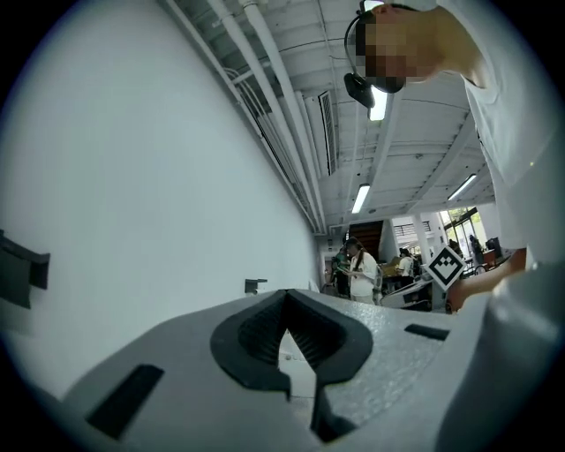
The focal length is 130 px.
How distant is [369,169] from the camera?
2.256 metres

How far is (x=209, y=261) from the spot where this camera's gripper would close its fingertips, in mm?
676

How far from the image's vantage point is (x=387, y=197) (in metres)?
3.137

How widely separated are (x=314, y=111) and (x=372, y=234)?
15.317 ft

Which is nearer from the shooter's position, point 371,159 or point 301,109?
point 301,109

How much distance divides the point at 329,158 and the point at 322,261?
12.944 feet

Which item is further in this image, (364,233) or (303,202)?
(364,233)

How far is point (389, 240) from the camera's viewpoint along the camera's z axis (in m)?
3.838

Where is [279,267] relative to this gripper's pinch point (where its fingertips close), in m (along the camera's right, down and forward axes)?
(-0.057, 0.451, 1.409)

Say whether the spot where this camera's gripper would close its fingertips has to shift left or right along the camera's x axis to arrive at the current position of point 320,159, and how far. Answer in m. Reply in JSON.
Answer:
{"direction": "right", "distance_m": 0.528}

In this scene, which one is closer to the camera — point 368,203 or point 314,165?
point 314,165

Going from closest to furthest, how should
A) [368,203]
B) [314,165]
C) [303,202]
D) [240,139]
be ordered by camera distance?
[240,139] < [314,165] < [303,202] < [368,203]

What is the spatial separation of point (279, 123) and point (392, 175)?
268.1 centimetres

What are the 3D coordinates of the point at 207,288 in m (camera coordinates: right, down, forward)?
(-0.386, 0.324, 0.591)

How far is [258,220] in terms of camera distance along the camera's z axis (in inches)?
47.63

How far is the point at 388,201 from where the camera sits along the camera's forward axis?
3.331 meters

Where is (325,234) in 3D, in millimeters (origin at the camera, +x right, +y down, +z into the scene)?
(1590, 361, 4952)

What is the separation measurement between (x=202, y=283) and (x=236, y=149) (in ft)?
3.311

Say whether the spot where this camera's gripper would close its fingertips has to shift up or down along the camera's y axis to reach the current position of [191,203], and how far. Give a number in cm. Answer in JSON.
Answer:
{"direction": "up", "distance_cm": 15.9}

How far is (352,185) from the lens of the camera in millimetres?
2752

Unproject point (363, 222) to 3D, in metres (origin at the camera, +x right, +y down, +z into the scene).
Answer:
(2.756, -0.102, 4.223)

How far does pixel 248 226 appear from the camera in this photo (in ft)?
3.424

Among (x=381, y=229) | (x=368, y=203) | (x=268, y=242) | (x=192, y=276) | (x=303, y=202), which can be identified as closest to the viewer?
(x=192, y=276)

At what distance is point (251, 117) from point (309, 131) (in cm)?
67.9

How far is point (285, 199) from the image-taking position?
2140 mm

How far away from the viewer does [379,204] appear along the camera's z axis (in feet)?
11.421

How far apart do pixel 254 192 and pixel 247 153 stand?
0.396 metres
